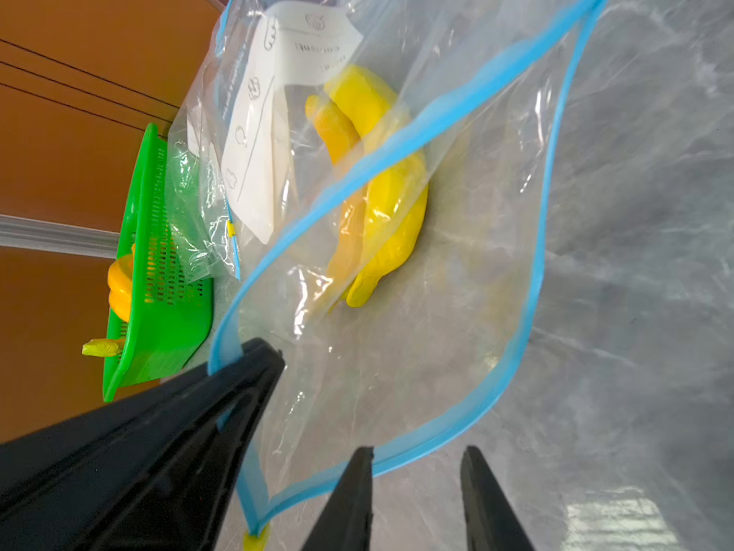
<question>distance left right from fingers to the yellow banana at (x=363, y=96), in inches? Use a full sentence.</question>
<answer>To be in line with the yellow banana at (x=363, y=96), the fingertips should slide 1.3 in to the left.</answer>
<question>Moving forward 3.9 in along where it's aimed, does the hand stay short of the yellow banana at (x=363, y=96)? True or false?</question>
<answer>true</answer>
